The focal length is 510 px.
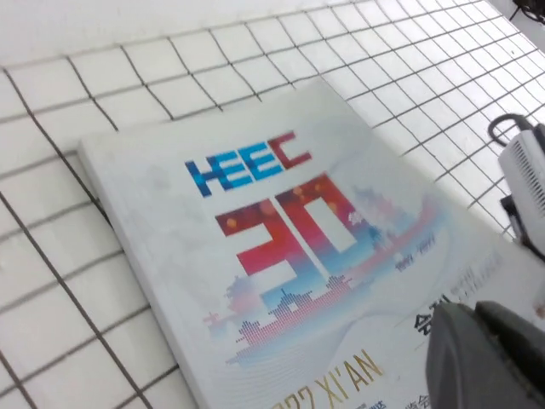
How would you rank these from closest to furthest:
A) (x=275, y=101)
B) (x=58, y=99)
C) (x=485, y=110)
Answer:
(x=58, y=99)
(x=275, y=101)
(x=485, y=110)

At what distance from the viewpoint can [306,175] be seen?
48.2 cm

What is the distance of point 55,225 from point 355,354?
9.16 inches

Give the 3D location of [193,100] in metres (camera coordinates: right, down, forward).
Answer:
(-0.071, -0.104, 0.483)

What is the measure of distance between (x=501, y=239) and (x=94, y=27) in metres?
0.454

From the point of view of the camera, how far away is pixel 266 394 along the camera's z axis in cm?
33.6

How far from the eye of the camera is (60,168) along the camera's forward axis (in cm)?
38.1

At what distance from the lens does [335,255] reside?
43.7 cm

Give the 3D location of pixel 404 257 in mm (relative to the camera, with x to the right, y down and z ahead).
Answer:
(123, 42, 472)

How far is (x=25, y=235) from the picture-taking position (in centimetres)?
34.2

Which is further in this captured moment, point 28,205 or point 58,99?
point 58,99

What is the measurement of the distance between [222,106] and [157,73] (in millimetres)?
67

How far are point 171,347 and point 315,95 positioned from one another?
0.343 meters

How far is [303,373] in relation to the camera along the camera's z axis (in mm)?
356

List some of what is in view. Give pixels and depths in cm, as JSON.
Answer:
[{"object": "cover", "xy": [282, 246], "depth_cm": 41.8}]

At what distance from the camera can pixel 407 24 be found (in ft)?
2.567

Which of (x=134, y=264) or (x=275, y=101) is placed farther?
(x=275, y=101)

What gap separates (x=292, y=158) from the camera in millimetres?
490
